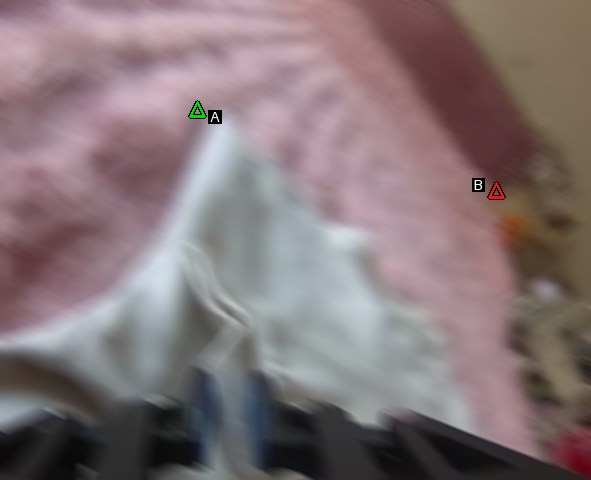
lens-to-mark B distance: 79.2 inches
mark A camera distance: 12.6 inches
